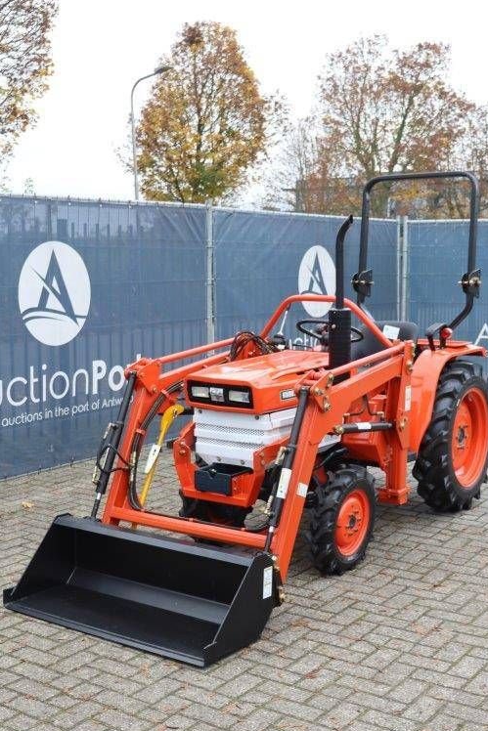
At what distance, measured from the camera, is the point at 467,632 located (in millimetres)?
4980

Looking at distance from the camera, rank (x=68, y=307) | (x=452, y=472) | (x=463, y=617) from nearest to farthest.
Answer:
1. (x=463, y=617)
2. (x=452, y=472)
3. (x=68, y=307)

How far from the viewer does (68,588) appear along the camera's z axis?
17.6ft

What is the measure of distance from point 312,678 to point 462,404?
3.41m

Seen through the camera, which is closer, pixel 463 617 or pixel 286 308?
pixel 463 617

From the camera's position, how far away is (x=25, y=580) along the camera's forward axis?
532cm

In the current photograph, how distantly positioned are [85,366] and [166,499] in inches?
67.4

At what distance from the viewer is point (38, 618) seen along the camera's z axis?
16.7ft

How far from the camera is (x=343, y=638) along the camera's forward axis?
16.1 feet

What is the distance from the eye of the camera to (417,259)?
534 inches

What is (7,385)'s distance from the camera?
26.2 ft

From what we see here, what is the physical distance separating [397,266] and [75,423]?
627cm

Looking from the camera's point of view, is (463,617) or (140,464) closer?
(463,617)

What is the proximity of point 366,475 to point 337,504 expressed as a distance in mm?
415

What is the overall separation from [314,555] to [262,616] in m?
0.92

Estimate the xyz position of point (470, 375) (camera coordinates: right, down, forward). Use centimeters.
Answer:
(167, 8, 732)

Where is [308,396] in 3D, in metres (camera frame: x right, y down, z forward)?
(0.34, 0.16, 5.26)

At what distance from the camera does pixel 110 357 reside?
899 cm

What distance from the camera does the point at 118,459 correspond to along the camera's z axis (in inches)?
229

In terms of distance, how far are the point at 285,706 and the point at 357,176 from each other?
96.8 ft

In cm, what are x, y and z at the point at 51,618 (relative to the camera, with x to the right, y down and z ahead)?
(-99, 130, 505)

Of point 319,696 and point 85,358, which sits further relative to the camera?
point 85,358

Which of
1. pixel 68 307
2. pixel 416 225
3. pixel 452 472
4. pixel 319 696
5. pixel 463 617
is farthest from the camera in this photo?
pixel 416 225
